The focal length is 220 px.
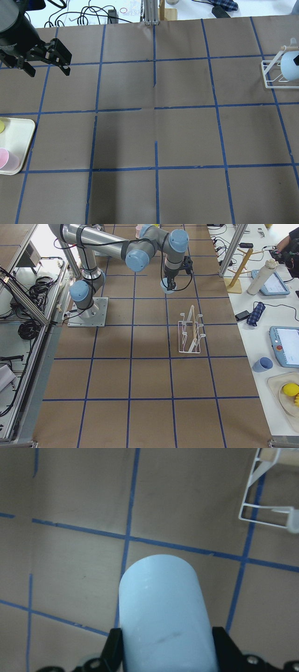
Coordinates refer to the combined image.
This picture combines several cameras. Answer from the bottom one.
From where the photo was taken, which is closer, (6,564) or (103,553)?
(103,553)

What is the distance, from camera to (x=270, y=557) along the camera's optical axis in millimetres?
399

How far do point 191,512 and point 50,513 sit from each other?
1.072 ft

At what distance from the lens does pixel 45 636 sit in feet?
1.901

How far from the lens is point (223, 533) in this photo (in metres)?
0.414

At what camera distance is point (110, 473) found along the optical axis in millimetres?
453

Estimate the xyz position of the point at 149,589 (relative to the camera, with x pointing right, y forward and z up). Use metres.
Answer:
(0.000, 0.144, -0.019)

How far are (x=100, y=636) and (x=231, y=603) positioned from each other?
0.317 metres

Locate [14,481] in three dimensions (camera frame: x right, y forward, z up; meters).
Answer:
(-0.328, 0.522, 0.192)

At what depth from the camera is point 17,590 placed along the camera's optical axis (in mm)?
580

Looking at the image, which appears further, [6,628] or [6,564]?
[6,628]

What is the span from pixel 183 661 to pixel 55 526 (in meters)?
0.487

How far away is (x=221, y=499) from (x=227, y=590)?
0.177 m

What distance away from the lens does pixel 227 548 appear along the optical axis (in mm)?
417

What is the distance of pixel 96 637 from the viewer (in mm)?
535

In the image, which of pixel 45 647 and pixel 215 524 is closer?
pixel 215 524

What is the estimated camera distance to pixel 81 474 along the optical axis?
47.2 cm
